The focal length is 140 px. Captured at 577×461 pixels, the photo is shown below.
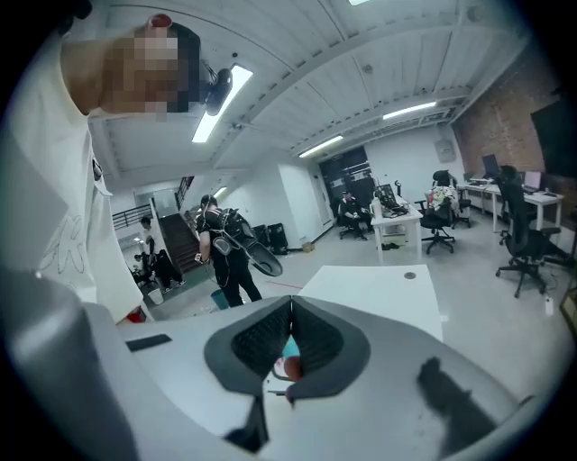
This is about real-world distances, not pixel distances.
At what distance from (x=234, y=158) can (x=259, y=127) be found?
4.132 ft

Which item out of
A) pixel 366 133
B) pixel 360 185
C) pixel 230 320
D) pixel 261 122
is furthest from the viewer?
pixel 360 185

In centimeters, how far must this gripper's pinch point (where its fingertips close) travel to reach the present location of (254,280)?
283.0

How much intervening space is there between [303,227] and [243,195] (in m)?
2.19

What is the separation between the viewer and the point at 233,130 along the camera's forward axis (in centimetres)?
196.8

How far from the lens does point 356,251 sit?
268.9 cm

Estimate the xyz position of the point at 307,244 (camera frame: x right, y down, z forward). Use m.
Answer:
(0.435, 0.350, 3.607)

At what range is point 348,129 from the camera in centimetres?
273.8

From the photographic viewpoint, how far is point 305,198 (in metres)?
4.01

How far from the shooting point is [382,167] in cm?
374.2

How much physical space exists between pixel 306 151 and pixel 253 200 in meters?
2.09

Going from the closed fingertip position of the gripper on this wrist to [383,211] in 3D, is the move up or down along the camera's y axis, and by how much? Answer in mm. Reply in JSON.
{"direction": "up", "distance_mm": 327}

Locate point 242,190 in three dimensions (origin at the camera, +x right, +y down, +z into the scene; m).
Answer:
(-1.571, -1.328, 4.147)

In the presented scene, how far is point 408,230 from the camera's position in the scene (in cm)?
226.5

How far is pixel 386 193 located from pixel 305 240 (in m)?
2.53

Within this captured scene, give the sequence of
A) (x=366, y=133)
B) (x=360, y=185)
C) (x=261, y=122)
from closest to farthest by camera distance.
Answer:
(x=261, y=122) → (x=366, y=133) → (x=360, y=185)

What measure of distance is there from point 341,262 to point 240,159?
348.3 cm

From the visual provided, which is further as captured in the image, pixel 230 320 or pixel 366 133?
pixel 366 133

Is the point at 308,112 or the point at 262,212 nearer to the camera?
the point at 308,112

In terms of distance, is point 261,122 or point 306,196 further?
point 306,196

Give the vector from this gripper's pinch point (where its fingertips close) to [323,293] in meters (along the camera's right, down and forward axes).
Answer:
(0.157, 0.245, 0.499)

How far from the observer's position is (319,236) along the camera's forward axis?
4.33 meters

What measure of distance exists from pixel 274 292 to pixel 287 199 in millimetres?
2300

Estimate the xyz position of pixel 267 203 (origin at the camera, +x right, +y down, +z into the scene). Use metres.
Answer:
(-0.697, -0.817, 3.813)

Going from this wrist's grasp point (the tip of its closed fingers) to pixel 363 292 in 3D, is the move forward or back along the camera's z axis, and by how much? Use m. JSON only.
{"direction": "forward", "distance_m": 0.420}

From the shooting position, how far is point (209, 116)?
1.15m

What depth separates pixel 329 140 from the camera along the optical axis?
2851 millimetres
